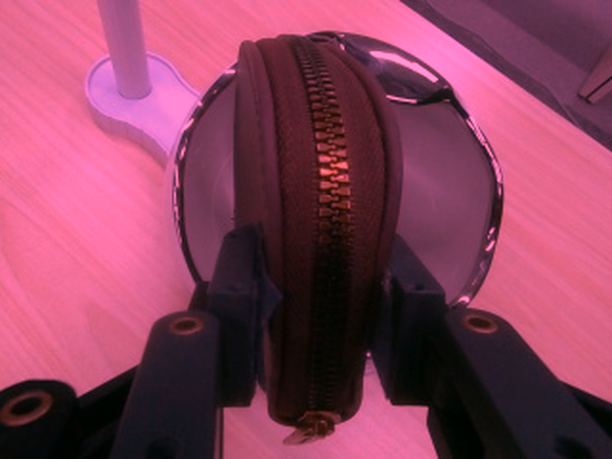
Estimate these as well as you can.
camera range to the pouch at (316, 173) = 3.1 in
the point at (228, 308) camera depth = 2.9 in
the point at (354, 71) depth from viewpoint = 3.7 in
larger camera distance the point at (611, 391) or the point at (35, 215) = The point at (611, 391)
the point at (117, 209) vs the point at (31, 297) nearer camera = The point at (31, 297)
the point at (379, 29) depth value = 13.8 in
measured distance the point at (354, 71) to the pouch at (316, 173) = 1.2 in
